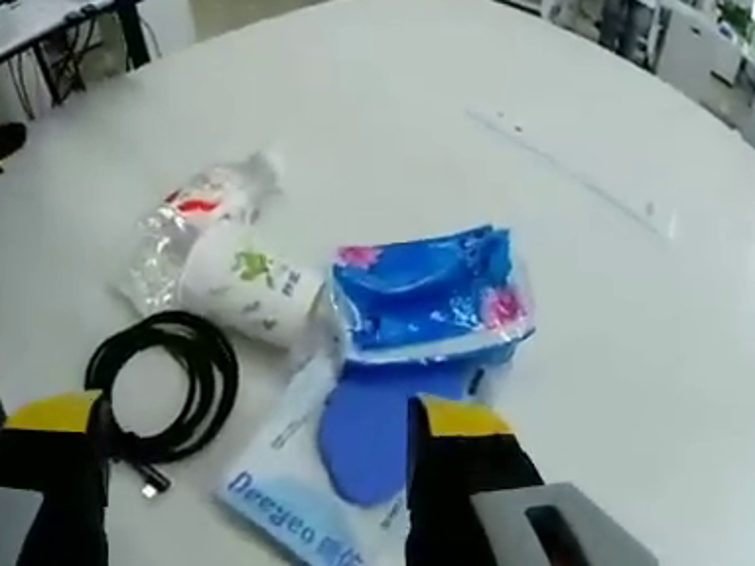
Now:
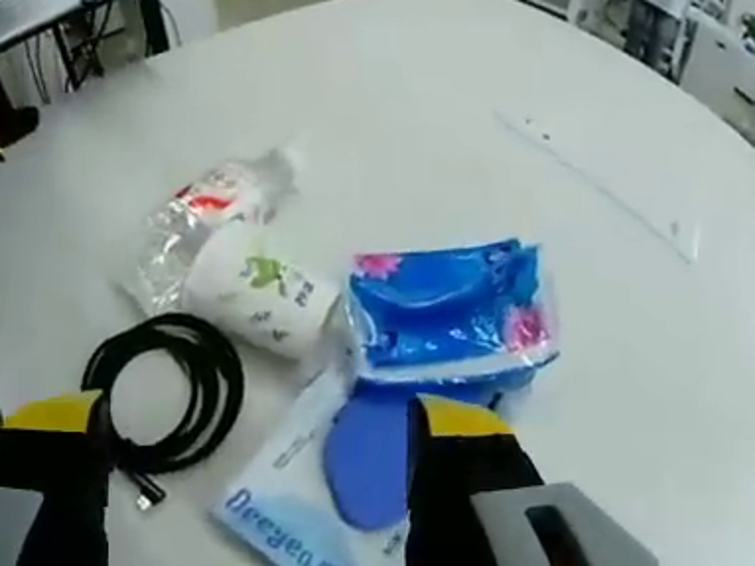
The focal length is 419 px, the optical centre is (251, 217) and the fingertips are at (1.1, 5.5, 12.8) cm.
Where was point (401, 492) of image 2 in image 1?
[399, 480]
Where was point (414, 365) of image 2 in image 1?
[398, 347]
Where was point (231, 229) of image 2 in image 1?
[219, 229]
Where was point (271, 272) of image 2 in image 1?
[259, 266]
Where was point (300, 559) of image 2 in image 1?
[303, 535]
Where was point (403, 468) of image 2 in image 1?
[402, 461]
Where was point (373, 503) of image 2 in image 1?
[369, 481]
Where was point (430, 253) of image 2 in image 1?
[409, 243]
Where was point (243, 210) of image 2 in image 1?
[229, 211]
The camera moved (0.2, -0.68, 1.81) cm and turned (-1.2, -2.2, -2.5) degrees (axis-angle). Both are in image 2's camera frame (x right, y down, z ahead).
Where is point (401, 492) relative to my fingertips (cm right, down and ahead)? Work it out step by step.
Same point in image 1: (399, 480)
Lens distortion: too large to triangulate
Depth: about 18.5 cm
Right of the camera: about 8.3 cm
Down from the camera: about 15.2 cm
Offset = (right, down, depth) - fingertips = (8.3, 15.2, 18.5) - (1.1, 5.5, 12.8) = (7.2, 9.7, 5.7) cm
Between the fingers? no
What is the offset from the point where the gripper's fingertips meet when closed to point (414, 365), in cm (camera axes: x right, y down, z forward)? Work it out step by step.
Same point in image 1: (398, 347)
Lens distortion: too large to triangulate
Depth: about 22.1 cm
Right of the camera: about 9.5 cm
Down from the camera: about 8.7 cm
Offset = (right, down, depth) - fingertips = (9.5, 8.7, 22.1) - (1.1, 5.5, 12.8) = (8.4, 3.2, 9.3) cm
Between the fingers? no
